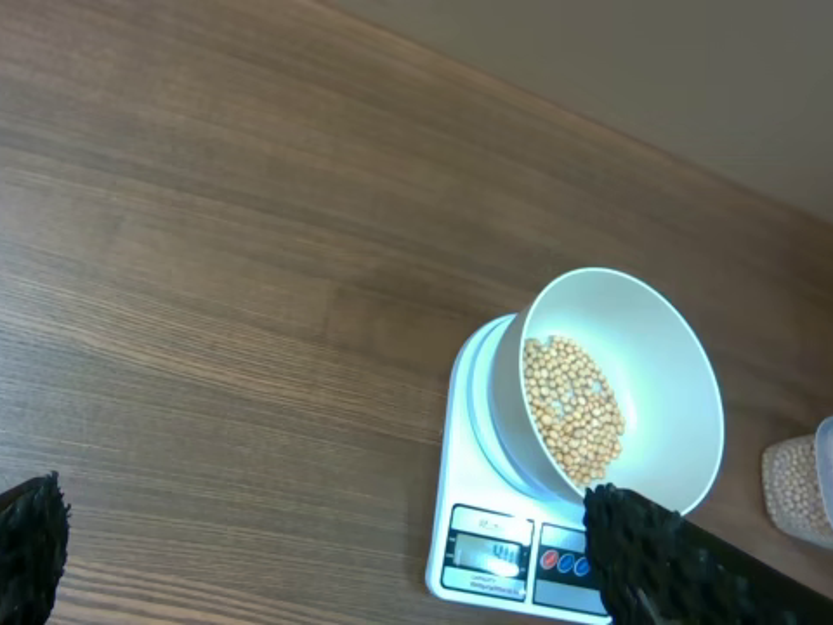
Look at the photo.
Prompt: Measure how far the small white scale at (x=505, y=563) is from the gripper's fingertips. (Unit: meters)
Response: 0.342 meters

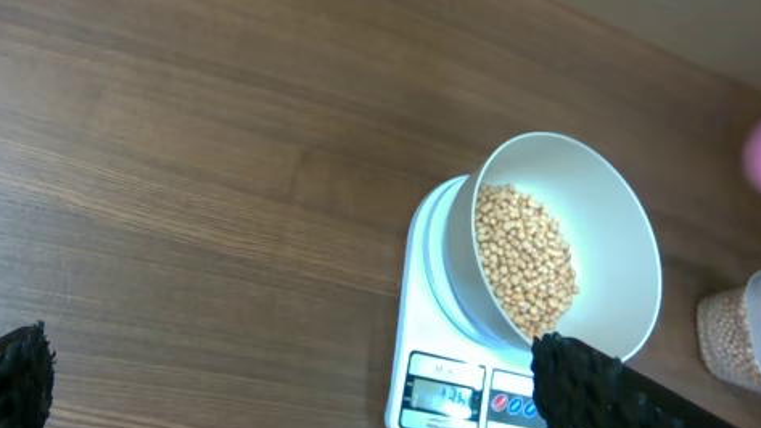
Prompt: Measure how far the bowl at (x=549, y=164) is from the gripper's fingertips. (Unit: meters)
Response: 0.374 meters

